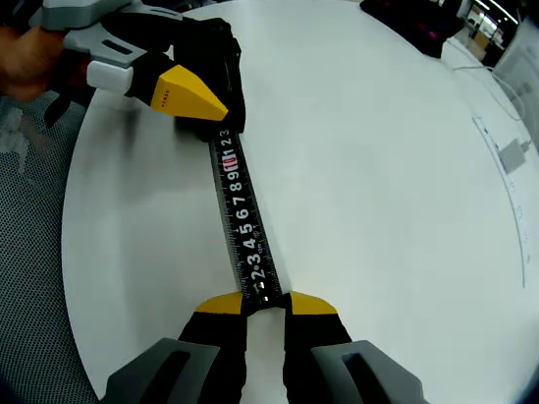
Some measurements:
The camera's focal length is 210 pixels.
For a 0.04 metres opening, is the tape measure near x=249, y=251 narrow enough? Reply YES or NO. YES
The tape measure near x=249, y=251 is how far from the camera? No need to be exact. Somewhere near 11 centimetres.
